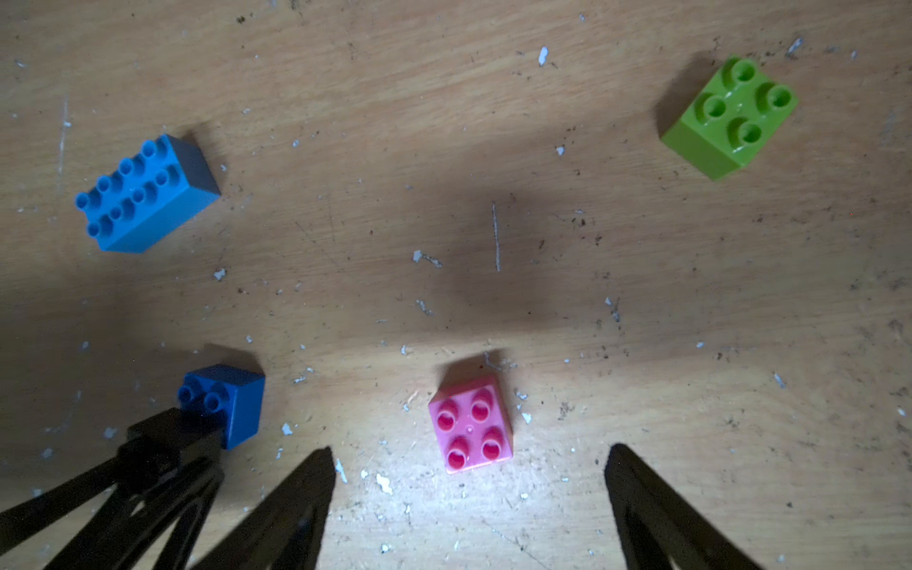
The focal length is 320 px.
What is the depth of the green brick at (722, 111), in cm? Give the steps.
True size: about 3.1 cm
Opposite edges: (700, 93), (762, 146)
Size in the image = sqrt((762 - 700)^2 + (146 - 93)^2) = 82 px
Distance = focal length * true size / size in the image = 320 * 3.1 / 82 = 12.1 cm
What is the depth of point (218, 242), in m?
0.185
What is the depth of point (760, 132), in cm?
12.4
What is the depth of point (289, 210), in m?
0.178
